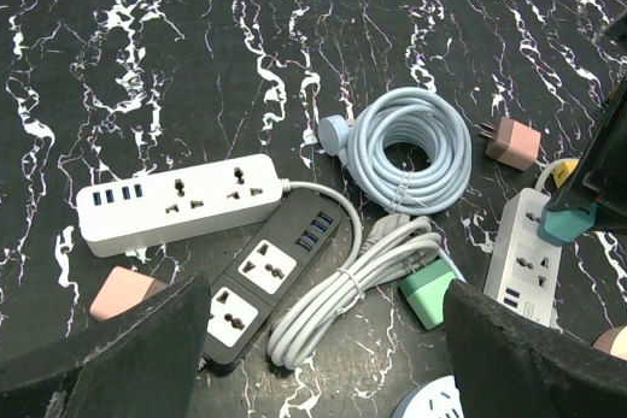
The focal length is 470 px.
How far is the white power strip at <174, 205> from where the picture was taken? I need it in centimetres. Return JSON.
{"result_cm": 37.6}
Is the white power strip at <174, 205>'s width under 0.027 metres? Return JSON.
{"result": false}
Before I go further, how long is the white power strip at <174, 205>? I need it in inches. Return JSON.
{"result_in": 6.2}
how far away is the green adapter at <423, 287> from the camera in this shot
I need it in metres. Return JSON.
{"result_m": 0.384}
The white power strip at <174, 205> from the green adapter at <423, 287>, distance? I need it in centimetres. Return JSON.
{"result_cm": 21.1}
